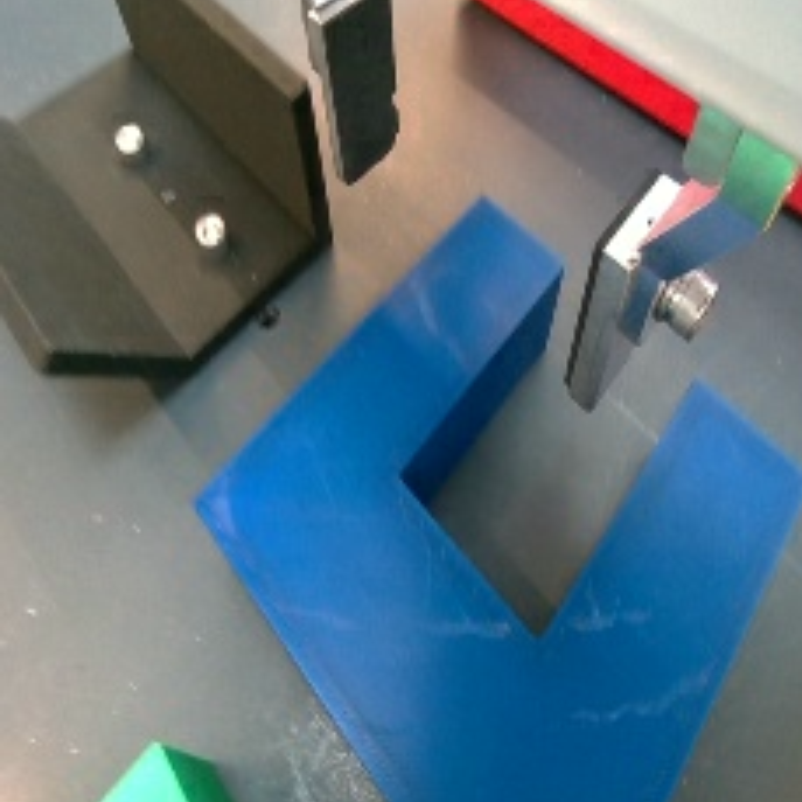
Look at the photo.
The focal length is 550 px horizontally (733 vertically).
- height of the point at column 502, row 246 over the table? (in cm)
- 3.0 cm.
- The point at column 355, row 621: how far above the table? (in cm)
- 3.0 cm.
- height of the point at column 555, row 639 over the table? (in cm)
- 3.0 cm.
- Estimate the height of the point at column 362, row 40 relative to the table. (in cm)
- 5.8 cm.
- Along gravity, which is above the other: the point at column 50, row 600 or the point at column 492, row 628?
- The point at column 492, row 628.
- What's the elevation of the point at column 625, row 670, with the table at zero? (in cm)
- 3.0 cm.
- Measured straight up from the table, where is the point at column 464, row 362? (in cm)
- 3.0 cm.
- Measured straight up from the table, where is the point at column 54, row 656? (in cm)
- 0.0 cm.
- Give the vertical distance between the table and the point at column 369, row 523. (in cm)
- 3.0 cm.
